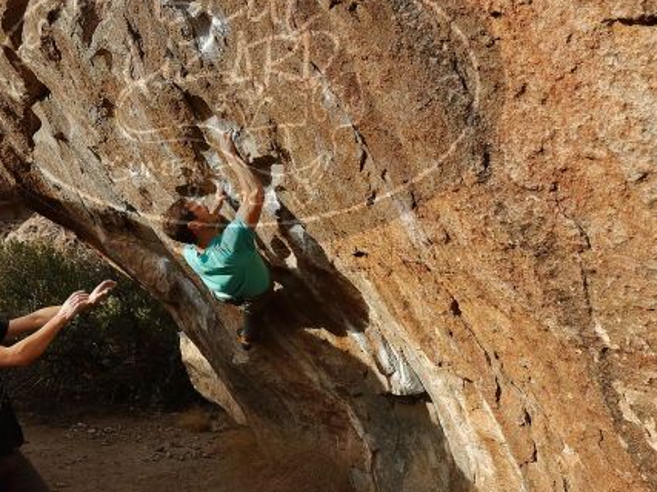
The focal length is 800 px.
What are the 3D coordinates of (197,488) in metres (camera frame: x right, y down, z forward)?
(-0.90, 1.67, 5.45)

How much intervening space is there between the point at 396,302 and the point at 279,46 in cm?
113

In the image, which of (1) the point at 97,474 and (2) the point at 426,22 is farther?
(1) the point at 97,474

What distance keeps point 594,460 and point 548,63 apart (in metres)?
1.27

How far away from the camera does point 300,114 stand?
288 centimetres

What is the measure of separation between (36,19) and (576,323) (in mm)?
3184

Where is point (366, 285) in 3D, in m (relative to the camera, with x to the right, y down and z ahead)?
(0.16, 0.16, 3.39)

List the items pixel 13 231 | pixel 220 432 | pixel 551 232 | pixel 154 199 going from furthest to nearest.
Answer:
pixel 13 231
pixel 220 432
pixel 154 199
pixel 551 232

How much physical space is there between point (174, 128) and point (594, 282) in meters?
2.26

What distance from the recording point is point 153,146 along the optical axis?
401cm

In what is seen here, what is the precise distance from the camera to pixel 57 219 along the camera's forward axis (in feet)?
19.6

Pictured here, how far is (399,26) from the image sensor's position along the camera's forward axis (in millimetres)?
2208

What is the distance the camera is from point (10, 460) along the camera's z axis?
10.6 feet

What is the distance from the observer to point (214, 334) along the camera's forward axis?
17.1 ft

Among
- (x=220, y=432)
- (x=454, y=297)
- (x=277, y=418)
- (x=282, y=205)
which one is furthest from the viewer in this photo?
(x=220, y=432)

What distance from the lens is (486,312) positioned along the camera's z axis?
2.64 meters

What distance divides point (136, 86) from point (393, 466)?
2.30 m

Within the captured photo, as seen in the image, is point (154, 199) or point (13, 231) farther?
point (13, 231)

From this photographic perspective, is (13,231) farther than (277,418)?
Yes

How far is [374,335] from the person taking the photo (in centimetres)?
385

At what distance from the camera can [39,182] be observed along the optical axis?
5.50 metres

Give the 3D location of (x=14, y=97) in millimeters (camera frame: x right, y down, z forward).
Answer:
(-1938, -919, 4794)

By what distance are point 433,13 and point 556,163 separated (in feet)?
1.63
